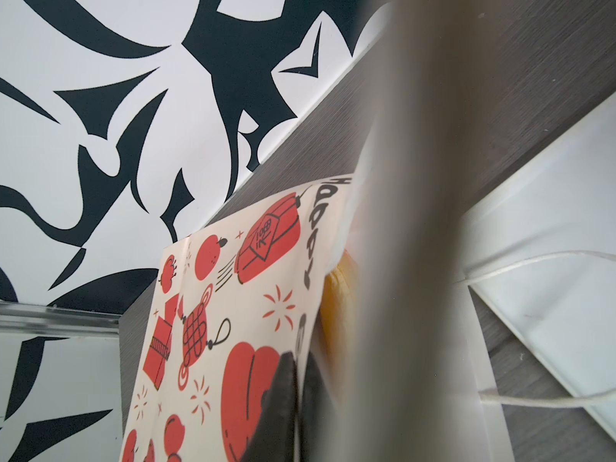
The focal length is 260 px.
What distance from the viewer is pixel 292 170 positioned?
1.245 ft

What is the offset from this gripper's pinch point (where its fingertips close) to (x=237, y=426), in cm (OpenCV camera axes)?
(-2.3, 2.7, 1.0)

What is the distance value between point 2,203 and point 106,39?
24.2 centimetres

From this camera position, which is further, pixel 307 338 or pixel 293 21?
pixel 293 21

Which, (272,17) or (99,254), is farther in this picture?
(99,254)

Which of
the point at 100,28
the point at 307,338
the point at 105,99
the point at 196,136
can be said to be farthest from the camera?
the point at 196,136

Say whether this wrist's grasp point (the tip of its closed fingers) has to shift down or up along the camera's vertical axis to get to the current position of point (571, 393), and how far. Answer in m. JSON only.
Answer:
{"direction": "down", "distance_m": 0.051}

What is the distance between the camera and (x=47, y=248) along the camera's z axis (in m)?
0.374

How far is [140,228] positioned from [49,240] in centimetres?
12.0

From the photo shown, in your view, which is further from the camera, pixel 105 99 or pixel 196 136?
pixel 196 136

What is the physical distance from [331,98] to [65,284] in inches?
21.01

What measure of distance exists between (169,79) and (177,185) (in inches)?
5.95

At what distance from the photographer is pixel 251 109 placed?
39.0cm

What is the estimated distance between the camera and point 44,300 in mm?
428

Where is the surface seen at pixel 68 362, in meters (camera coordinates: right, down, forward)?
(-0.421, 0.216, 0.436)

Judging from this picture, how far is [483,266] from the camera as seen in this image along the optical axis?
8.85 inches

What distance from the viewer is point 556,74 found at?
24.5cm

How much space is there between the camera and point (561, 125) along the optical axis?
23.2 cm

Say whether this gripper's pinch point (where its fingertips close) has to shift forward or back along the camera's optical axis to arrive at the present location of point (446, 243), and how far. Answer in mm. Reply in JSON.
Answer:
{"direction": "forward", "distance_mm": 148}

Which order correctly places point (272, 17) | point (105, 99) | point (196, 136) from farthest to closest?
point (196, 136) > point (272, 17) > point (105, 99)

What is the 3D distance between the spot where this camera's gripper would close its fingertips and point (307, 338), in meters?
0.017

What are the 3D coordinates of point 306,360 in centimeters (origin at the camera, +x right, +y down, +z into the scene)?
(-0.1, 3.7, 8.1)

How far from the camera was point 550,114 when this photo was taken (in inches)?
9.38

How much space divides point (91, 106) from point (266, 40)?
0.235 metres

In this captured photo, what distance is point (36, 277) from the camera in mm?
394

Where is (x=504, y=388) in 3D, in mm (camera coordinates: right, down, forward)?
(142, 107, 199)

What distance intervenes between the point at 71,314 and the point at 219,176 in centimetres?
37.1
